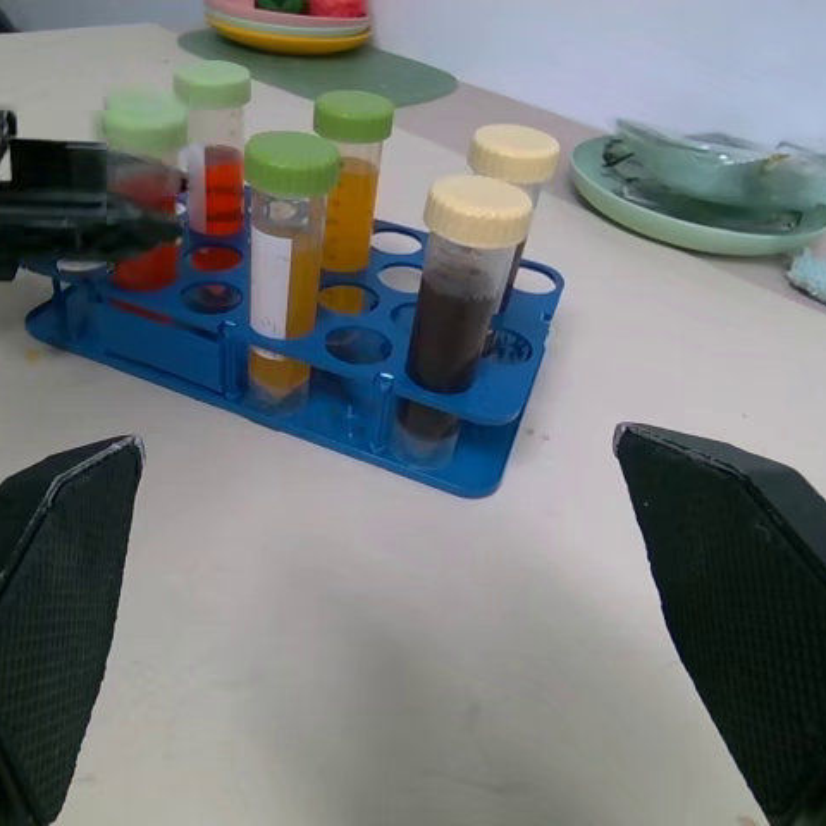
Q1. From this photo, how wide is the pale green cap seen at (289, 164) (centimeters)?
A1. 3.3 cm

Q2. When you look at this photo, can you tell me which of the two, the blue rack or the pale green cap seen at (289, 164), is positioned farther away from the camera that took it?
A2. the blue rack

